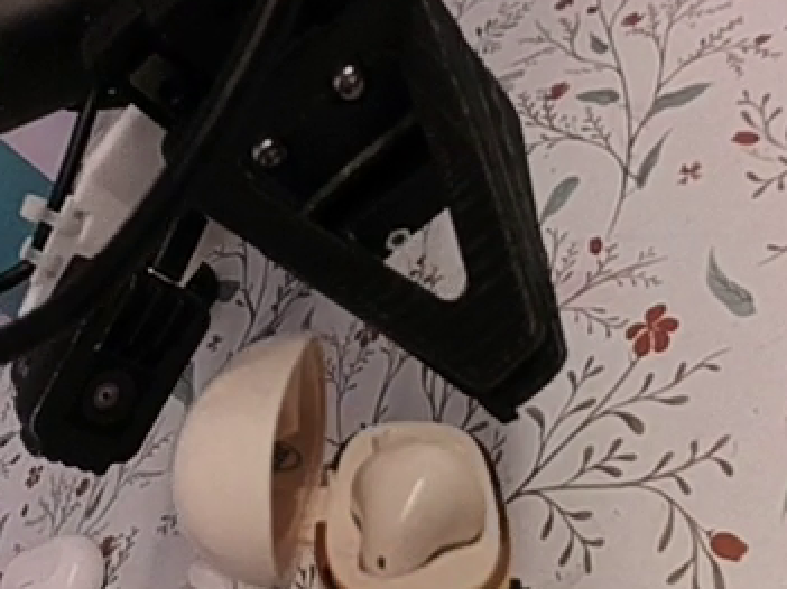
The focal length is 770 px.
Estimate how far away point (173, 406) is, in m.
0.36
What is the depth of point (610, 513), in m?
0.20
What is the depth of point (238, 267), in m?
0.41
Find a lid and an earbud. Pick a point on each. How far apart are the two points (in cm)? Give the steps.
Lid: pixel (254, 431), depth ≈ 8.2 cm
Earbud: pixel (420, 498), depth ≈ 7.8 cm
Offset in the image plane ≈ 1.9 cm
Depth offset = 8.2 - 7.8 = 0.4 cm
Distance = √(offset in the image plane² + depth offset²) = √(1.9² + 0.4²) = 1.9 cm
